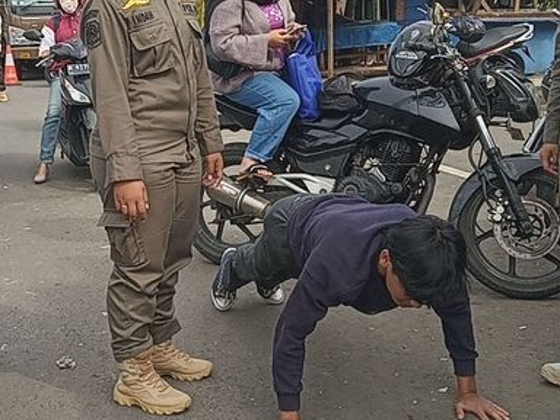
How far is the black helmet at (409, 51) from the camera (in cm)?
474.6
